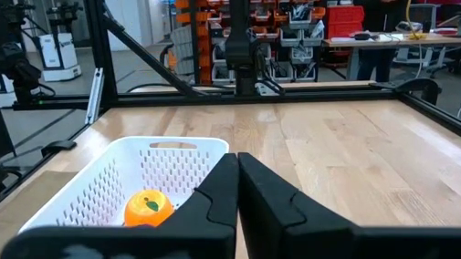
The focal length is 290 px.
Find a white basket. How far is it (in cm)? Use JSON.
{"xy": [135, 167], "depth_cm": 38.6}
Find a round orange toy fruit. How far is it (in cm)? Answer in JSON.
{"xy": [149, 210], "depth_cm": 29.9}
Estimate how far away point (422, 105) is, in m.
0.614
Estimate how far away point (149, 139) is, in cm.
37.3
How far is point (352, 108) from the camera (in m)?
0.660
